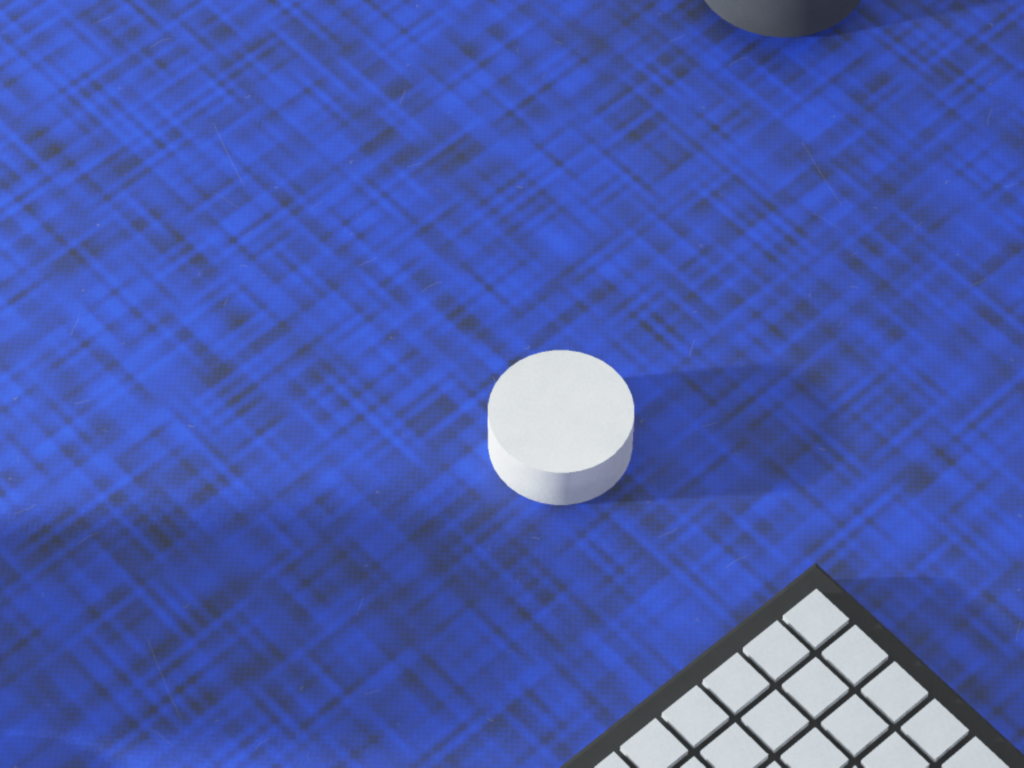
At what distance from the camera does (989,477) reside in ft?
3.56

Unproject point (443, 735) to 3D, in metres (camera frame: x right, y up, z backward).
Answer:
(-0.023, -0.120, -1.026)

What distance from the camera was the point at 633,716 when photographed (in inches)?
39.95

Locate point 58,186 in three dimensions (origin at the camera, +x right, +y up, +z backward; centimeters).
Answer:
(-17.5, 7.6, -115.9)

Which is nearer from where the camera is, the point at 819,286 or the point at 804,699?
the point at 804,699

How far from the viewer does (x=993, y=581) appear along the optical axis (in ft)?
3.48

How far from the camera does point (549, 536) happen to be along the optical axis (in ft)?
3.51

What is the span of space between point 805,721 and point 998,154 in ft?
0.89

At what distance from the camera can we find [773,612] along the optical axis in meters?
1.04

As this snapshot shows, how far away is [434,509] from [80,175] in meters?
0.21

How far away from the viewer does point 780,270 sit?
1.14 meters

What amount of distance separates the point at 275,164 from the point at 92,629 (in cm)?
21.3

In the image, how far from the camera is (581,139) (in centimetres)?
117.1

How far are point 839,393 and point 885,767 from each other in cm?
16.2

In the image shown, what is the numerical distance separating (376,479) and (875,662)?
193 mm

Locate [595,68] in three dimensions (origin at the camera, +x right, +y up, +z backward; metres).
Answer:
(0.033, 0.125, -1.191)

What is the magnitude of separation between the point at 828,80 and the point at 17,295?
329 mm

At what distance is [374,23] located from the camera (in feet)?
3.95

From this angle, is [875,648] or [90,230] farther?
[90,230]

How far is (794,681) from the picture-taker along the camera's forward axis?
1.02 m
